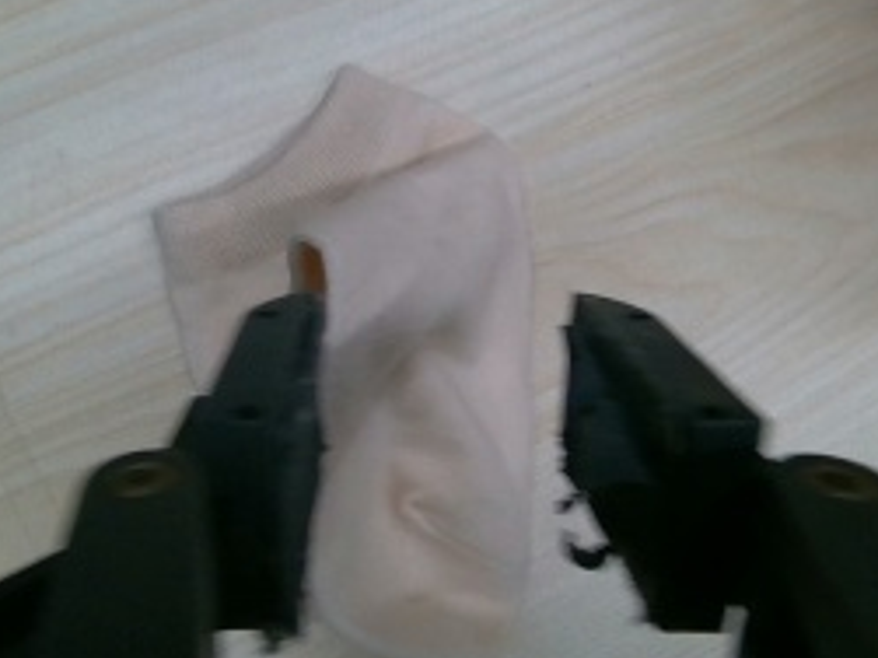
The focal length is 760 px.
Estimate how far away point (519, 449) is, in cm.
17.3
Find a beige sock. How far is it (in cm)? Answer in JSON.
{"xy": [435, 421], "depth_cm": 16.8}
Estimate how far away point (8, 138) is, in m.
0.186
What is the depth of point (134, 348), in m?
0.184
